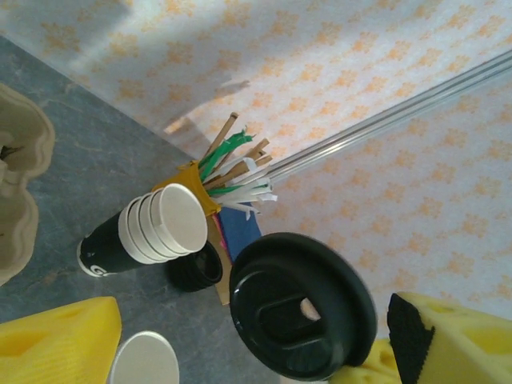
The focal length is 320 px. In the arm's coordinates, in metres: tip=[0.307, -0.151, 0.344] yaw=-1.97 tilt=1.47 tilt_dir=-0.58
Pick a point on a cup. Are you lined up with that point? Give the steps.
Cup: pixel (178, 219)
Where the gripper would land, going straight down: left of the picture
Gap right in the picture ≈ 0.099 m
Gap up in the picture ≈ 0.220 m
Picture right, in the arm's axes = (cos(yaw), sin(yaw)) = (cos(-1.97), sin(-1.97)) = (-0.389, -0.921)
Picture up, in the arm's axes = (-sin(yaw), cos(yaw)) = (0.921, -0.389)
Move = gap right × picture right + gap up × picture up = 0.099 × (-0.389, -0.921) + 0.220 × (0.921, -0.389) = (0.164, -0.177) m
New position = tip + move = (0.307, -0.151) + (0.164, -0.177) = (0.471, -0.328) m
Distance to move = √(0.164² + (-0.177)²) = 0.241 m
Lined up (within 0.02 m)? 0.241 ≥ 0.02, so no
